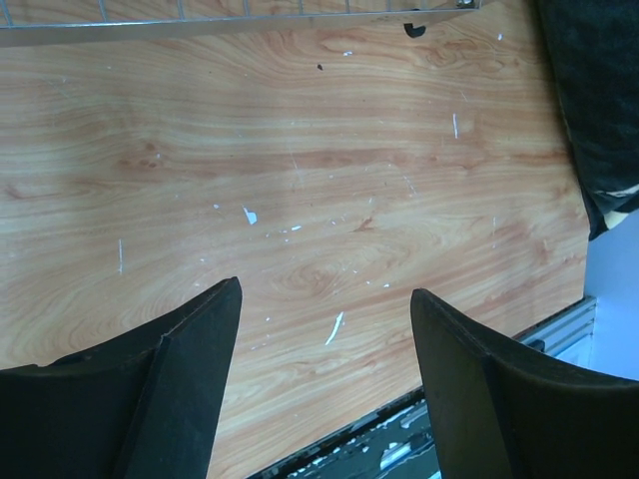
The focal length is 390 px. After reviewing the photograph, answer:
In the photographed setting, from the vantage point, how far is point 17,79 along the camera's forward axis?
207 millimetres

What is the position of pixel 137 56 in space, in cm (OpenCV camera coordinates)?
(-11.6, -11.5, 23.8)

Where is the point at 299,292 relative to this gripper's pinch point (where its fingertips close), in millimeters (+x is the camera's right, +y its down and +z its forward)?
(-22, 24, 187)

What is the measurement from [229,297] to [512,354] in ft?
0.286

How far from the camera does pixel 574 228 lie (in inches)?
24.79

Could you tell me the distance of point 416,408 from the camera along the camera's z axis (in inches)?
18.09

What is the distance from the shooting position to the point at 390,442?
0.442 meters

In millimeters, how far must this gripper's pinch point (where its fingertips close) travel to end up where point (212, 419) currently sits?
58

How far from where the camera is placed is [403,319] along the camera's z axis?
42.1 centimetres

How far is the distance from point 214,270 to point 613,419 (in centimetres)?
26.9

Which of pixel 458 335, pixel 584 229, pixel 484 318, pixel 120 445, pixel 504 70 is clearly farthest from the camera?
pixel 584 229

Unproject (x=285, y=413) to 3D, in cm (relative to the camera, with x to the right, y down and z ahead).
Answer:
(-3.7, 15.3, 34.9)

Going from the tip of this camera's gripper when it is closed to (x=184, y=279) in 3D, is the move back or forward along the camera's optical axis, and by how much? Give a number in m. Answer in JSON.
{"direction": "forward", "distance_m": 0.128}

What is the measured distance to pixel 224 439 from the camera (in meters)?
0.317

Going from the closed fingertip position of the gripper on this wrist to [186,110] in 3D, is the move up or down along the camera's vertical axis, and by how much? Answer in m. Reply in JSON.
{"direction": "up", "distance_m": 0.107}

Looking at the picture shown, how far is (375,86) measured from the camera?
34.8cm

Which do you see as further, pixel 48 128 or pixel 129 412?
pixel 48 128

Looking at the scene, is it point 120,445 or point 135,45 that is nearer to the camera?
point 120,445

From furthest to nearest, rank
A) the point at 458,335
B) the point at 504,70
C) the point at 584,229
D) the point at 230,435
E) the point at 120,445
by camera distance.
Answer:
the point at 584,229, the point at 504,70, the point at 230,435, the point at 458,335, the point at 120,445

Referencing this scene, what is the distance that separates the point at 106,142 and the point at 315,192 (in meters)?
0.157

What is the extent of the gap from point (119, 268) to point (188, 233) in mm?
50

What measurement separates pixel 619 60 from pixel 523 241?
23.9 cm

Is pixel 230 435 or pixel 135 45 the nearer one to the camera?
pixel 135 45

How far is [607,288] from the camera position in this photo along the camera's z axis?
72.0cm

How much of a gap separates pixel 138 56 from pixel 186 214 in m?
0.102

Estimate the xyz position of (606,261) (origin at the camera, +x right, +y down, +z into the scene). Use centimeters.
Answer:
(51.8, 3.5, 71.1)

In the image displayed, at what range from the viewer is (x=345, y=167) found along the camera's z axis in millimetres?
344
